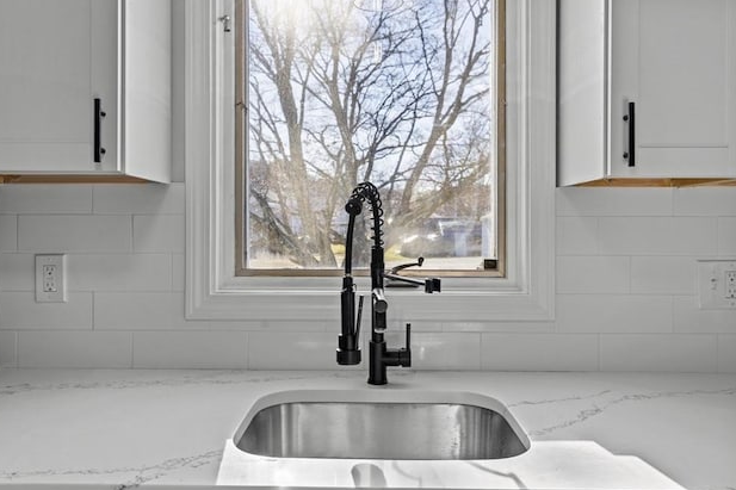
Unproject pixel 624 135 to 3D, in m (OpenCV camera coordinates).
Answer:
(0.54, -0.23, 1.29)

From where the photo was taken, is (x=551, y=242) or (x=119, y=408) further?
(x=551, y=242)

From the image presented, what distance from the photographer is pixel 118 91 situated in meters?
1.28

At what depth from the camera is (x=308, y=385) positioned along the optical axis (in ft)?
4.88

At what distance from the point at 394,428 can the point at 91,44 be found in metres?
1.08

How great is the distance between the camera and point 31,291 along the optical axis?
5.39ft

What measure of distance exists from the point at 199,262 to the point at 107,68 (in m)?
0.56

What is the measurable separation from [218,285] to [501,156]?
2.83 ft

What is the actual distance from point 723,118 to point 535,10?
1.89 ft

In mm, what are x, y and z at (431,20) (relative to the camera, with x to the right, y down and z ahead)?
(180, -637, 1743)

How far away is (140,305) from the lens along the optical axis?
5.40 ft

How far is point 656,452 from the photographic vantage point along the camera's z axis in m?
1.04

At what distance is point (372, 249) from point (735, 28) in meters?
0.91

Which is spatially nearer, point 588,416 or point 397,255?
point 588,416

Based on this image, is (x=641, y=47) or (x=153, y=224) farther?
(x=153, y=224)

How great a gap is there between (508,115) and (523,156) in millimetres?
130

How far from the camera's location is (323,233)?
175 centimetres

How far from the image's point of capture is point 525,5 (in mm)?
1649

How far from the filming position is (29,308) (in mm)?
1642

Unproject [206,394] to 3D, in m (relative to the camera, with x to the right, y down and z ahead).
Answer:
(-0.37, 0.34, 1.39)

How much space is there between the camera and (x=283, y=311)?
1.64 m
